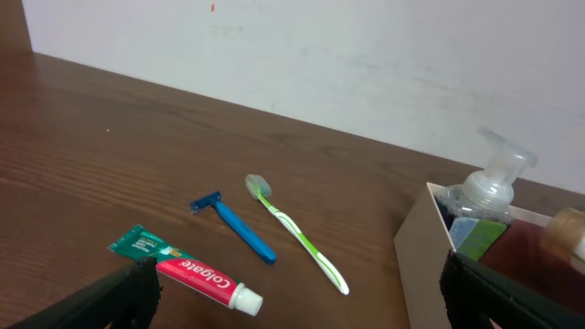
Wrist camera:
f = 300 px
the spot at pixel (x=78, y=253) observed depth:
26 centimeters.
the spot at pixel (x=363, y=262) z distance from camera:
33 centimeters.
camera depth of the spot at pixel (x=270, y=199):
39 centimeters.
